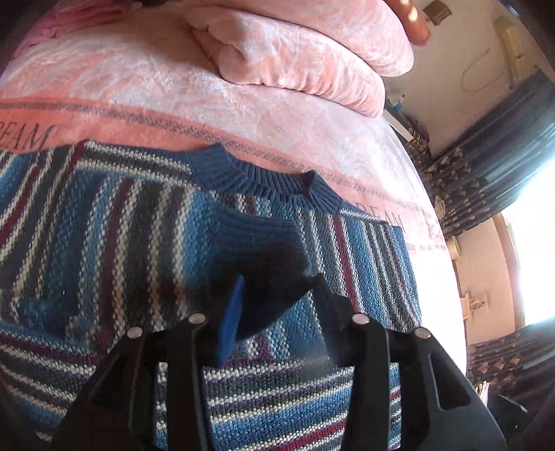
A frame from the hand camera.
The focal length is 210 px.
How far is the spot at pixel [299, 213] from where the picture was taken (millimeters)? Answer: 222 mm.
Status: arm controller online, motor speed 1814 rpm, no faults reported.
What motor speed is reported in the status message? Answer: The reported motor speed is 1814 rpm.
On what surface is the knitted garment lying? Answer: The garment is lying on a bed with a pink cover.
From where this photo was taken, how far away is the pink bedspread at [173, 87] (millimeters)? Answer: 226 mm.
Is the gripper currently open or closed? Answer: The gripper is open.
Does the collar at [257, 177] lie farther from the camera than the spot at pixel [367, 128]? Answer: No.
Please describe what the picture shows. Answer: The picture shows a black gripper in front of a striped knitted sweater, with pink pillows behind it and dark curtains beside a bright window.
When you look at this picture and think about how far things are from the camera, which would you say is nearer, the spot at pixel [457, 235] or the spot at pixel [319, 184]? Answer: The spot at pixel [319, 184].
